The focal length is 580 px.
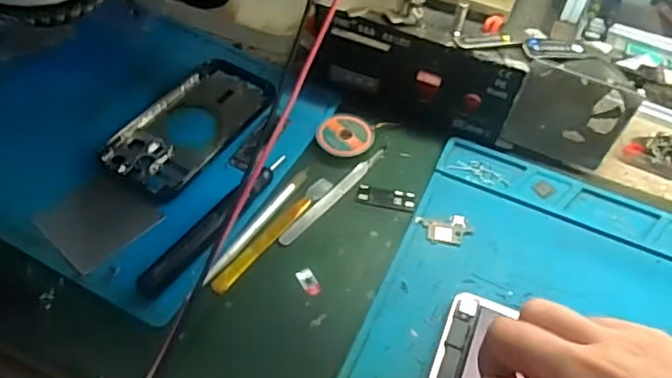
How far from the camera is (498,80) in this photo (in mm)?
425

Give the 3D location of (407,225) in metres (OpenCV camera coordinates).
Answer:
(0.052, 0.026, 0.423)

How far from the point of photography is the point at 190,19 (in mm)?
537

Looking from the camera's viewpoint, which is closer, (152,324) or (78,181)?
(152,324)

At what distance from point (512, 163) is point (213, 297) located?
25.2 centimetres

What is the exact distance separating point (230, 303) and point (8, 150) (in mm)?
215

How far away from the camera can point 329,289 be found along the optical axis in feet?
1.28

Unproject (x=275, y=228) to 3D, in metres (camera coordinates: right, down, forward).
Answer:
(-0.043, 0.028, 0.414)

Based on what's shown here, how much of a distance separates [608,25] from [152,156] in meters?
0.44

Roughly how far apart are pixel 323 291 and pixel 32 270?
0.623 feet

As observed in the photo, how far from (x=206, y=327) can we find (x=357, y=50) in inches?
9.15

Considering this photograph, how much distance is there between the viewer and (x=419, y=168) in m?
0.46

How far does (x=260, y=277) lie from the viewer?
1.287ft

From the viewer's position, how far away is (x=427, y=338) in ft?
1.21

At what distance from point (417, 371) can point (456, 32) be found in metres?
0.24

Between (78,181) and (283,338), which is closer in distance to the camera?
(283,338)

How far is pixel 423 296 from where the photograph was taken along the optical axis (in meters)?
0.39

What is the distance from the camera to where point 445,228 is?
419 mm

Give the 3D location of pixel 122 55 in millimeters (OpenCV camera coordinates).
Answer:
(-190, -118, 519)

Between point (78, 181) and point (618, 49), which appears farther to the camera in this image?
point (618, 49)

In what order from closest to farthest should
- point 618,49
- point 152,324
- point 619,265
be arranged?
point 152,324 → point 619,265 → point 618,49

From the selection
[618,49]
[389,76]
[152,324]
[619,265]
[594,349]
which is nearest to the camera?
[594,349]

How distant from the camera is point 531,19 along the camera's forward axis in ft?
1.45
